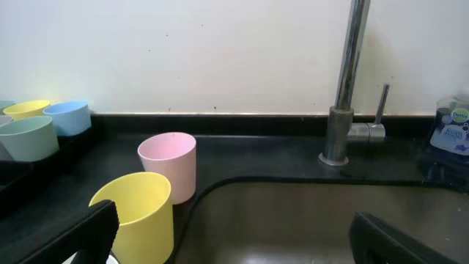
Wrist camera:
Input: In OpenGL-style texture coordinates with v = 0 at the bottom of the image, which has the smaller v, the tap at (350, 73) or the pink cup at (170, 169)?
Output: the pink cup
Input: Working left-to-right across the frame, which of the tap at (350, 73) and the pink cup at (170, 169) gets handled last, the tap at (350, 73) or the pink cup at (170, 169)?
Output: the tap
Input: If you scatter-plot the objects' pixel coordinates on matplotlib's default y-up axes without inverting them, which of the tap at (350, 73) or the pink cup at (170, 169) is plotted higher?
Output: the pink cup
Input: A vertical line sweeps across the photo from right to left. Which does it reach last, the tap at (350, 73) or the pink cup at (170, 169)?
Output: the pink cup
